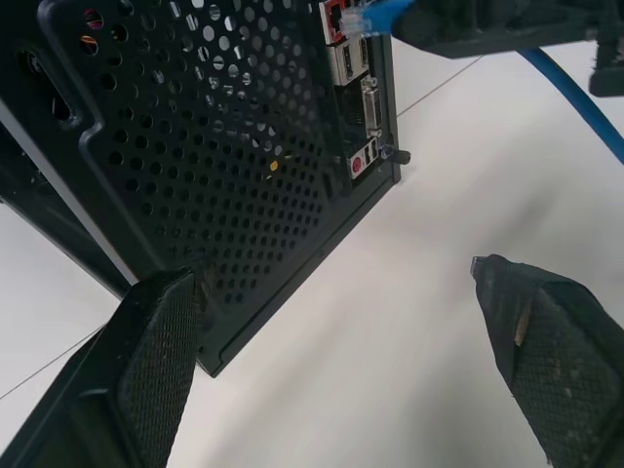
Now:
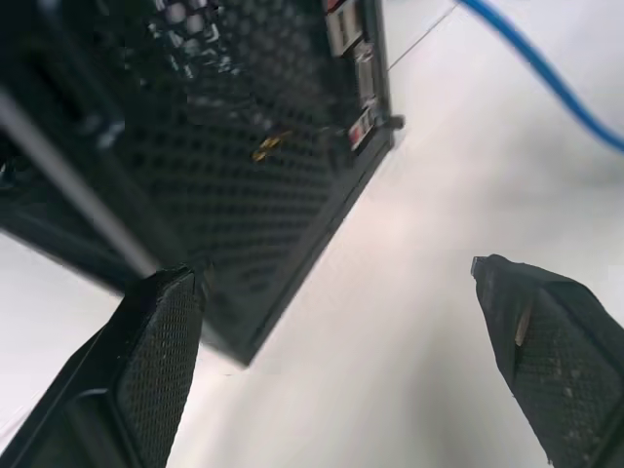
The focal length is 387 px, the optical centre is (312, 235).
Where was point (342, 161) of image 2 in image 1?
[339, 188]
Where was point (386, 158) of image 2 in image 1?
[389, 192]
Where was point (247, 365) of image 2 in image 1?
[212, 374]
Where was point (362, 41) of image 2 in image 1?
[368, 75]
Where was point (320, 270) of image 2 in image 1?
[305, 292]
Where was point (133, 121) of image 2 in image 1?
[115, 124]
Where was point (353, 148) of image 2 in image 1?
[353, 177]
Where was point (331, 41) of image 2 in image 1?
[334, 72]
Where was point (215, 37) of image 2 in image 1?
[207, 57]
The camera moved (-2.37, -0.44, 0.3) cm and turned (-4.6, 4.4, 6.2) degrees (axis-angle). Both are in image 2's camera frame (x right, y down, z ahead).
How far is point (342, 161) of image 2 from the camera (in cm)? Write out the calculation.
Match in image 1: (339, 188)
Lens distortion: small
Without the rotation = (339, 188) rotated by (4.6, -4.4, -6.2) degrees = (302, 155)
Disparity in x = 302 - 342 = -40 px
Pixels from centre = 302 - 312 = -10 px
Depth = (focal length · move right - pixels from centre · move ahead) / disparity = (387 · (-2.37) - (-10) · 0.3) / (-40) = (-917.19 - (-3)) / (-40) = -914.19 / (-40) = 22.9 cm
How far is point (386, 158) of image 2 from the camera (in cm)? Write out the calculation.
Match in image 1: (389, 192)
Lens distortion: small
Without the rotation = (389, 192) rotated by (4.6, -4.4, -6.2) degrees = (353, 154)
Disparity in x = 353 - 386 = -33 px
Pixels from centre = 353 - 312 = 41 px
Depth = (focal length · move right - pixels from centre · move ahead) / disparity = (387 · (-2.37) - 41 · 0.3) / (-33) = (-917.19 - 12.3) / (-33) = -929.49 / (-33) = 28.2 cm
